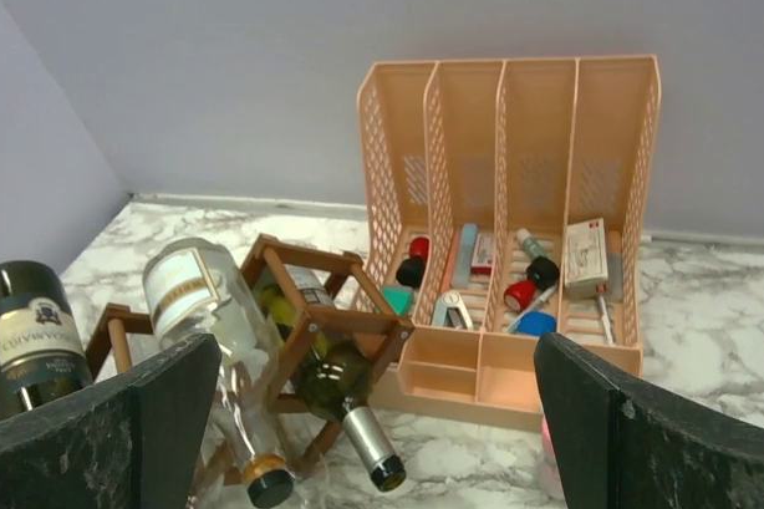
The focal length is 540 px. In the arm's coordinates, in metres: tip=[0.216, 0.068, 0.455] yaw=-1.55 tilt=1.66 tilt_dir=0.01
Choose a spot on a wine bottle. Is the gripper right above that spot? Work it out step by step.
Wine bottle: pixel (36, 371)
Where the gripper would land: below the image
Error right in the image: about -0.324 m
Error up in the image: about 0.164 m
Image right, in the arm's axes = (cos(yaw), sin(yaw)) = (cos(-1.55), sin(-1.55)) = (0.021, -1.000)
Image up, in the arm's axes = (-sin(yaw), cos(yaw)) = (1.000, 0.021)
Move = error right * image right + error up * image up = -0.324 * (0.021, -1.000) + 0.164 * (1.000, 0.021) = (0.157, 0.327) m
Goal = tip + move = (0.216, 0.068) + (0.157, 0.327) = (0.373, 0.395) m
Distance to move = sqrt(0.157^2 + 0.327^2) = 0.363 m
Lined up (within 0.02 m)? 0.363 >= 0.02, so no
